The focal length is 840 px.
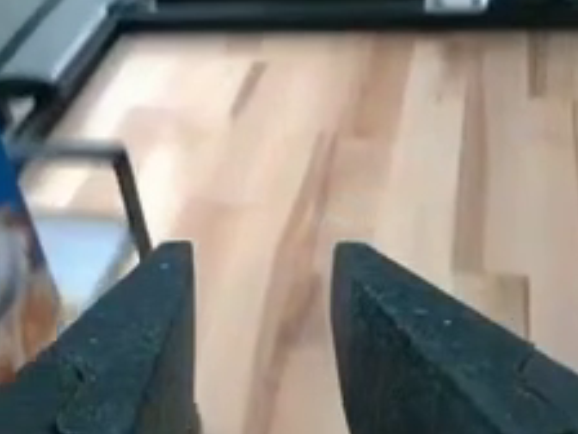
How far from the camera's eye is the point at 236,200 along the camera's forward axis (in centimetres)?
56.8

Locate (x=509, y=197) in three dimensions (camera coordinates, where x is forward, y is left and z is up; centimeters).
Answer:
(54.5, -13.6, 1.3)

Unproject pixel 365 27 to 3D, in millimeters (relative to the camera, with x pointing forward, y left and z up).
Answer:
(722, -64, 164)

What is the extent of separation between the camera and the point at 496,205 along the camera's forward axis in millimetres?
539

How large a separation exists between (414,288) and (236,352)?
381 mm

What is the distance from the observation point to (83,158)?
31.5 cm

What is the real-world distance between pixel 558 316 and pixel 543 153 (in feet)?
0.47

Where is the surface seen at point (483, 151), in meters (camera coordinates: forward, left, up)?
(0.582, -0.129, 0.046)

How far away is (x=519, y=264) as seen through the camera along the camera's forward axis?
0.50m

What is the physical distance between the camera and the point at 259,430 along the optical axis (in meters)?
0.43

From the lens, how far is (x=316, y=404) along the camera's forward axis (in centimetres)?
43.8

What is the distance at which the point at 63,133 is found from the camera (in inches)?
25.68

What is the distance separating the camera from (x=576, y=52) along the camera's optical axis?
664mm

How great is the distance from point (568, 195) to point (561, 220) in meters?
0.03

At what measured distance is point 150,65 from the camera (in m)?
0.72

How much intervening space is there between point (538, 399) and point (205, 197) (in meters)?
0.51
